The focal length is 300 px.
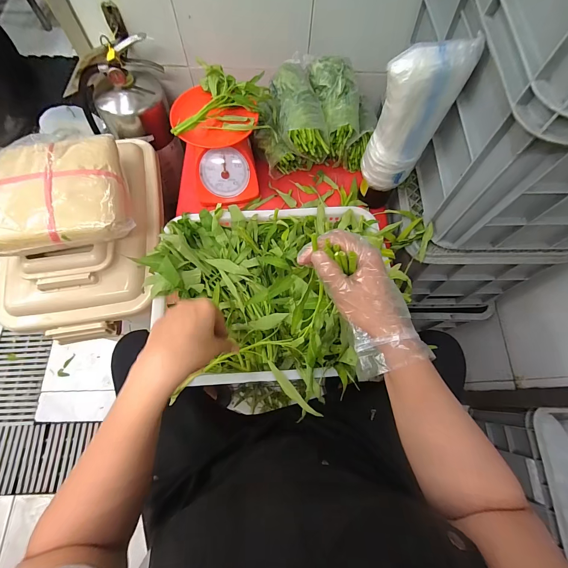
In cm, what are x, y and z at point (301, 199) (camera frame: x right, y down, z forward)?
(4.2, -19.9, 71.0)

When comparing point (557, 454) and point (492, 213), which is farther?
point (557, 454)

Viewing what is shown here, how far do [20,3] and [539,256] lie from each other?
2928 millimetres

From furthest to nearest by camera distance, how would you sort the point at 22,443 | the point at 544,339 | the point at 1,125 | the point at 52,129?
the point at 1,125 → the point at 22,443 → the point at 52,129 → the point at 544,339

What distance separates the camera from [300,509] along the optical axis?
268 millimetres

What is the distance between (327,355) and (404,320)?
0.578 ft

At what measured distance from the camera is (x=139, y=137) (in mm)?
796

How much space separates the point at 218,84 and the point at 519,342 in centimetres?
98.0

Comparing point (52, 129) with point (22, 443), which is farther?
point (22, 443)

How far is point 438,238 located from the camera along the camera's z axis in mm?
589

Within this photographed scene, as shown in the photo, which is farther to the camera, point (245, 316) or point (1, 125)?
point (1, 125)

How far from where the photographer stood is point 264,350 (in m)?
0.491

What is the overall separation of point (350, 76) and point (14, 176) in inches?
27.41

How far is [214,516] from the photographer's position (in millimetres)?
259

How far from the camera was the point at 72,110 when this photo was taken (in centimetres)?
91.3

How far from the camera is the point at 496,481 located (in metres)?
0.316

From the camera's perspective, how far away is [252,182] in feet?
2.246

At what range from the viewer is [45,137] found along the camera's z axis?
1.998 feet

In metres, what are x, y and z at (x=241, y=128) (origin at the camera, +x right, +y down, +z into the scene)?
(-0.083, -0.300, 0.587)

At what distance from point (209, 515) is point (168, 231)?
434 mm

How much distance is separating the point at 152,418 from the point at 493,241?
645 millimetres

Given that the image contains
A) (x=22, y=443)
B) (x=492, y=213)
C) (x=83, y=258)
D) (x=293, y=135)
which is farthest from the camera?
(x=22, y=443)

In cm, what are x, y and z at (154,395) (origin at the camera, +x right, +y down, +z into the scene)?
(-13.3, 11.4, 31.1)
